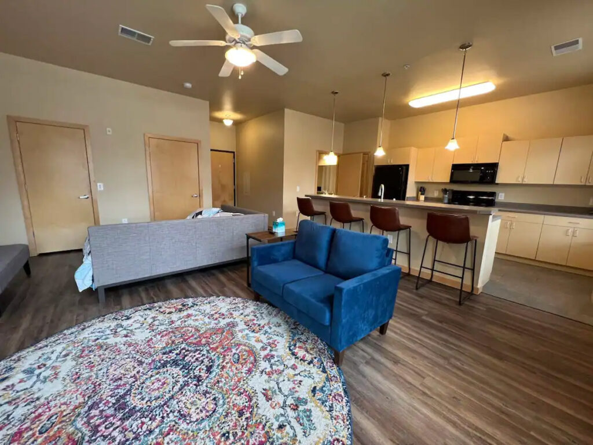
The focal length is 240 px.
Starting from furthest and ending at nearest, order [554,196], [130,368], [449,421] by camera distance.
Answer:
[554,196], [130,368], [449,421]

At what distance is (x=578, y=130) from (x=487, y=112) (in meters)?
1.33

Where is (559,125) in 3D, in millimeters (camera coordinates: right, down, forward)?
(4320, -1596, 3922)

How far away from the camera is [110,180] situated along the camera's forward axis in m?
4.22

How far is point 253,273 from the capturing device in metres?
2.42

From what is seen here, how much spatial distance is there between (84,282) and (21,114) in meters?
3.02

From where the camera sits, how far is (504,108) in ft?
14.5

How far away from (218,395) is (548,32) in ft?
14.4

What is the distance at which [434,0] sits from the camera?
82.3 inches

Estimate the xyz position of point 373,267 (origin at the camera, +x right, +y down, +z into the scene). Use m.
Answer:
(0.65, 0.38, 1.99)

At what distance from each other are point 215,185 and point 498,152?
22.6 ft

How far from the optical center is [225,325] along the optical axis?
2.15m

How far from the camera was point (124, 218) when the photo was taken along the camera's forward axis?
4.43 metres

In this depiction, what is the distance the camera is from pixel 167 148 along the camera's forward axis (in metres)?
4.68

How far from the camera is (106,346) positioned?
6.02 ft

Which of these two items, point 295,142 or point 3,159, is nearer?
point 3,159

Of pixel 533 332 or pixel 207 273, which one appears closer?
pixel 533 332

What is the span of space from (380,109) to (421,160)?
147 centimetres

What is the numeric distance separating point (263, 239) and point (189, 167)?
3.23 m

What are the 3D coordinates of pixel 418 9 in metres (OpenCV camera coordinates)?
(1.13, -1.96, 2.20)

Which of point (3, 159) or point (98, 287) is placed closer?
point (98, 287)

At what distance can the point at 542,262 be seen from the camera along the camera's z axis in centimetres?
397

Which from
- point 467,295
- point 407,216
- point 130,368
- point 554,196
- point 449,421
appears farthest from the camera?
point 554,196
